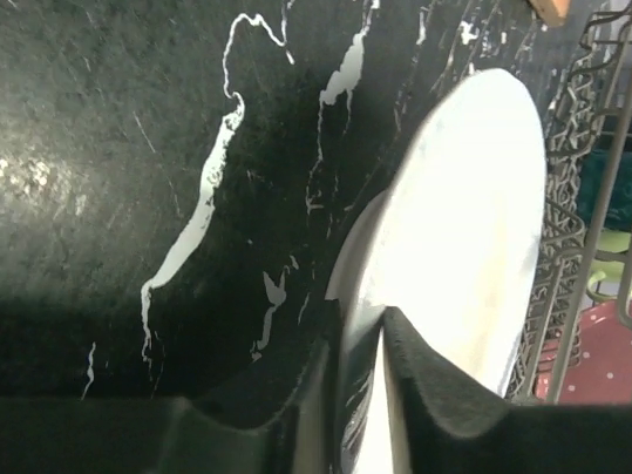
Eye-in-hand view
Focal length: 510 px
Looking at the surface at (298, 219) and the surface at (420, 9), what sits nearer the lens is the surface at (298, 219).
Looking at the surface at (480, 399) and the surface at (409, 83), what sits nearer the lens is the surface at (480, 399).
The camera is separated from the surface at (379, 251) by 4.9 inches.
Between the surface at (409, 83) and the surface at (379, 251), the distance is 3.6 inches.
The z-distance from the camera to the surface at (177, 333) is 4.7 inches.
